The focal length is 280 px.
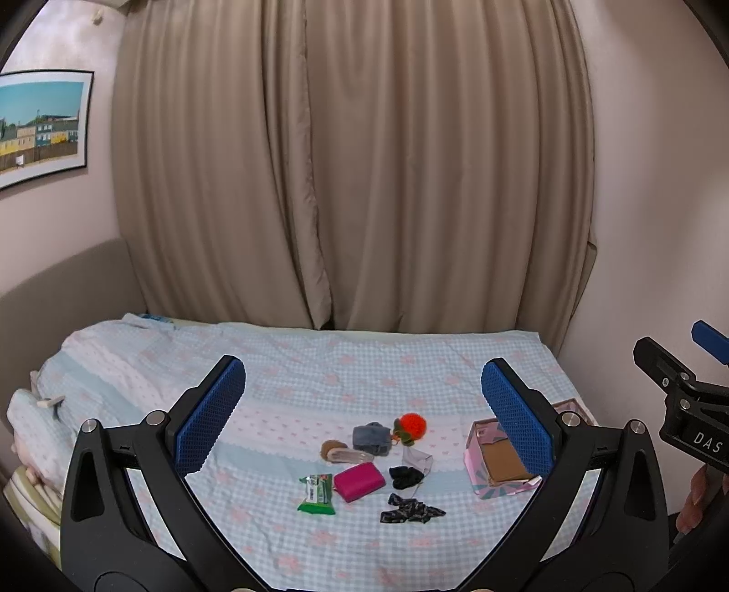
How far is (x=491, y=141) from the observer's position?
0.785 meters

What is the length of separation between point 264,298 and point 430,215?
0.692 m

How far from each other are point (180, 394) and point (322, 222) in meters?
0.769

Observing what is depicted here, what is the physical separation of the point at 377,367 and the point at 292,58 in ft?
3.468

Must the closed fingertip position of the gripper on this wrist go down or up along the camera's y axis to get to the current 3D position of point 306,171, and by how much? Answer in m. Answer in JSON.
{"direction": "up", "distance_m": 0.395}

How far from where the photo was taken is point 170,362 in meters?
0.844

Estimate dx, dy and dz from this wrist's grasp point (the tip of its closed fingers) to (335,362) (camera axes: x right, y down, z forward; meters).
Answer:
(-0.098, 0.234, 0.792)

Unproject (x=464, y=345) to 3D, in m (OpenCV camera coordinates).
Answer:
(0.347, 0.219, 0.913)

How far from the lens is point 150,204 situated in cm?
96.3

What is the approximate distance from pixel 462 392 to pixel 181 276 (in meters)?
1.210

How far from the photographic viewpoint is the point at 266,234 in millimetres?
945

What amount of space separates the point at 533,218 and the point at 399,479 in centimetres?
94.8

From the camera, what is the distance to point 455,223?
36.83 inches

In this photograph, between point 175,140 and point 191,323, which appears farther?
point 191,323

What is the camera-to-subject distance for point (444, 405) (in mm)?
715

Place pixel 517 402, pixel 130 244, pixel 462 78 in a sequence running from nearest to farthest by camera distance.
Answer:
pixel 517 402 → pixel 462 78 → pixel 130 244

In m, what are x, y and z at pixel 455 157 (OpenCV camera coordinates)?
(0.306, -0.421, 0.843)

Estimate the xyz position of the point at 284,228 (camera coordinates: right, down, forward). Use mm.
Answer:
(-276, -187, 940)

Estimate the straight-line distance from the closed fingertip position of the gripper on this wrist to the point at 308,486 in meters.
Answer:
0.561

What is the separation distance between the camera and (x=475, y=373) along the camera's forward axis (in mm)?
804

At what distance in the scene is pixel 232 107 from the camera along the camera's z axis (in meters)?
0.777

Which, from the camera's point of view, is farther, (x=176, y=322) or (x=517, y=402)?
(x=176, y=322)

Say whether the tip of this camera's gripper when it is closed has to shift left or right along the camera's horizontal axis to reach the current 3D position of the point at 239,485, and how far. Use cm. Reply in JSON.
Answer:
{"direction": "left", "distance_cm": 28.2}

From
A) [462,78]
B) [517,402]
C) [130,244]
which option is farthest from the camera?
[130,244]

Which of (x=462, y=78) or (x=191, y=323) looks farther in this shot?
(x=191, y=323)

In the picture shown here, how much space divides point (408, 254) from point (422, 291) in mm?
143

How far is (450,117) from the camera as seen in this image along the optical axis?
2.577 feet
